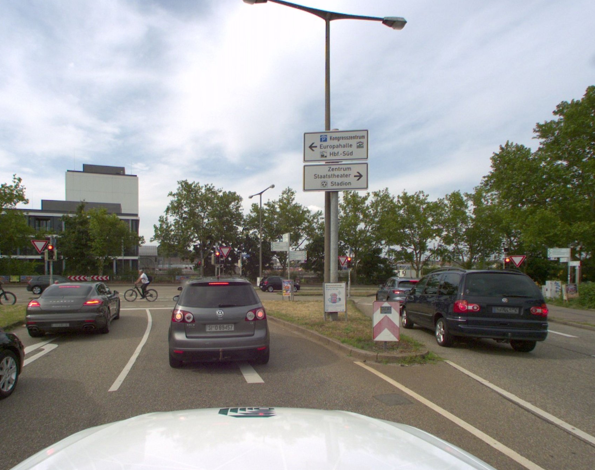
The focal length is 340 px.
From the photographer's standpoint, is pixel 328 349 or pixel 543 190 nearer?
pixel 328 349

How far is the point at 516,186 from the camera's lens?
40355 mm

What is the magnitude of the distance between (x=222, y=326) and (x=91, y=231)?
44.4 m

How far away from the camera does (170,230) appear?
41250 millimetres

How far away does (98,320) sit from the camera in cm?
764

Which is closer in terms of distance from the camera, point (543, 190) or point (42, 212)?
point (543, 190)

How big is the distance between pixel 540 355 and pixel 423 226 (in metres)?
51.3

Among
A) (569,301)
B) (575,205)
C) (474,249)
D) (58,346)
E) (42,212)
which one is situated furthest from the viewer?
(474,249)

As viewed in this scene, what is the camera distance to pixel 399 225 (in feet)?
171

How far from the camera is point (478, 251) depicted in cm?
6414

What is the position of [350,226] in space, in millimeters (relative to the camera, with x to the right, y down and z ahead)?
(7239, -964, 51891)

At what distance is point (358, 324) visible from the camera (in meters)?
9.54

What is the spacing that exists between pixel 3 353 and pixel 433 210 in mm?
62069

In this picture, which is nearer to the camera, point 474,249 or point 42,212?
point 42,212

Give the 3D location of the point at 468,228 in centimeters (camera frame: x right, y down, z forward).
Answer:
(2953, -73, 6711)

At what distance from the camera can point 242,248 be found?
4795 centimetres

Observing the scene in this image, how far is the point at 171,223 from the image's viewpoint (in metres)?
41.8

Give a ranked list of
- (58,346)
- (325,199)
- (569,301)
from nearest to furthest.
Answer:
1. (58,346)
2. (325,199)
3. (569,301)

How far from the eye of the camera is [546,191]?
1494 inches

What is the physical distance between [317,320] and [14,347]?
25.3 ft

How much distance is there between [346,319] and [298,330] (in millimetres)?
1791

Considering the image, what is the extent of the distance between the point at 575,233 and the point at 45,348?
140 feet

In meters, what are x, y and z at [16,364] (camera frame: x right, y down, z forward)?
(-3.80, 1.71, 3.91)
